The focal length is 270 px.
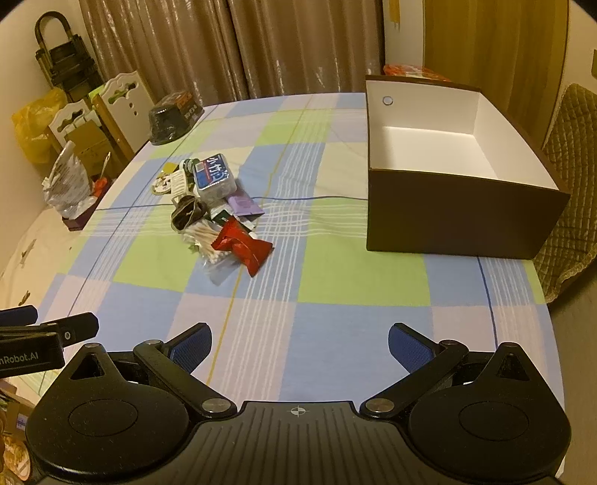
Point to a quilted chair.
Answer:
(571, 179)

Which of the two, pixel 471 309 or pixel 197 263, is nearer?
pixel 471 309

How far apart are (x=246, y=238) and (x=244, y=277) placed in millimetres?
46

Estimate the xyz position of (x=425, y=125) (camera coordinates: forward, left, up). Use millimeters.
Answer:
(476, -259, 268)

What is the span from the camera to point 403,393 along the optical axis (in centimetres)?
6.1

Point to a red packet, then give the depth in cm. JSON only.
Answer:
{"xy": [243, 246], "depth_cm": 31.6}

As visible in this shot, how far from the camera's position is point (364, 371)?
239mm

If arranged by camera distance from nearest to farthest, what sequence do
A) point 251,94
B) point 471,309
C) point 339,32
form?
point 471,309
point 339,32
point 251,94

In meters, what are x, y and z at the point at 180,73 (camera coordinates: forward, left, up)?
(1.324, 0.710, 1.128)

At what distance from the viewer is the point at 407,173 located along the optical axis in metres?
0.228

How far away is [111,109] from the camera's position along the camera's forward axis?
2.931 feet

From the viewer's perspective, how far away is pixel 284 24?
3.612ft

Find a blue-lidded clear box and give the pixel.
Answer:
(215, 179)

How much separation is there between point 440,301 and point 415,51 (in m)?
0.768

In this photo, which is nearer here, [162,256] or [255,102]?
[162,256]

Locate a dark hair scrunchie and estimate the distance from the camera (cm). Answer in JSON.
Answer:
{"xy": [187, 215], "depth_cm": 36.6}

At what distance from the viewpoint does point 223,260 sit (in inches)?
13.66

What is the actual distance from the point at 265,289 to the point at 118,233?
0.315 metres

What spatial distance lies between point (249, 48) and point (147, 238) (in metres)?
1.390

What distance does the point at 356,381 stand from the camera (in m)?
0.234

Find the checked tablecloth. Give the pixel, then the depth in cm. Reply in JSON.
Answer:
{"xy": [336, 280], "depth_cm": 30.6}

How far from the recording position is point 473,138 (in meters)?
0.452

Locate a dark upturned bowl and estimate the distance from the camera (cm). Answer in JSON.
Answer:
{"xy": [170, 119], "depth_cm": 58.4}
